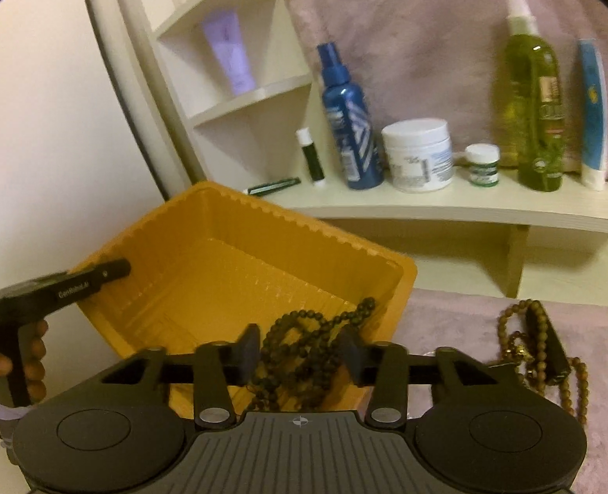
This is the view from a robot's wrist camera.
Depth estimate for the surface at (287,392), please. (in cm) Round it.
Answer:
~21 cm
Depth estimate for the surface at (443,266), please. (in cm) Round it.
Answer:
~31 cm
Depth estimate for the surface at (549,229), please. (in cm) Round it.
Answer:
~25 cm
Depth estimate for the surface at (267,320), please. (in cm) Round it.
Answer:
~28 cm
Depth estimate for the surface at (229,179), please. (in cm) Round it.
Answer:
~37 cm
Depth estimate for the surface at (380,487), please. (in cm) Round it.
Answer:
~3 cm
